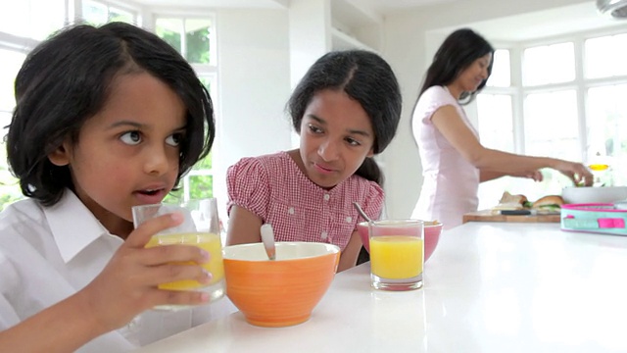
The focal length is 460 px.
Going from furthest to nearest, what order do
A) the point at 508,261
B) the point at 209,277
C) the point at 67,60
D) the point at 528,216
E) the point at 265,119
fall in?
the point at 265,119
the point at 528,216
the point at 508,261
the point at 67,60
the point at 209,277

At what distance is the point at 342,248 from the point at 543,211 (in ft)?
2.88

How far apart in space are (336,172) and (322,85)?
0.70ft

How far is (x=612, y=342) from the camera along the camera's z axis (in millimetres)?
478

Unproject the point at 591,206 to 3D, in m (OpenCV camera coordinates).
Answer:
(0.84, 0.09, 1.38)

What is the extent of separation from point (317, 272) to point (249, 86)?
350 cm

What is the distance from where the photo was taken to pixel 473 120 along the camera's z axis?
5.00 m

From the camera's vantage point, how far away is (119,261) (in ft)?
1.47

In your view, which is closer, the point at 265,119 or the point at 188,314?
the point at 188,314

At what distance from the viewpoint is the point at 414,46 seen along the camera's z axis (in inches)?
183

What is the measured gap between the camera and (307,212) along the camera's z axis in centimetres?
124

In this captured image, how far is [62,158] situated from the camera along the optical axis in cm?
72

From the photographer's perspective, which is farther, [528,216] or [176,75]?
[528,216]

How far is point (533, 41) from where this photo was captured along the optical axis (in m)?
5.16

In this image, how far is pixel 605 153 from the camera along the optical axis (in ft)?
15.8

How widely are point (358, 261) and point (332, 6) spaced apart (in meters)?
3.31

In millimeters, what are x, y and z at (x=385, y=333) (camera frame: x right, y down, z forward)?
(81, 176, 516)

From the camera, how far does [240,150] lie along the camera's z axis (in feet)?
12.7

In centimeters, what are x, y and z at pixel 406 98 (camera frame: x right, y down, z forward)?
(95, -80, 472)

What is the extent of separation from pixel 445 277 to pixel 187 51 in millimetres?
3685

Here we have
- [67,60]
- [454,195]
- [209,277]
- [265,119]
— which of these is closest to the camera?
[209,277]

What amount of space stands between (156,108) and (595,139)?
5407 millimetres

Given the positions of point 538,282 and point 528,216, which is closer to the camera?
point 538,282
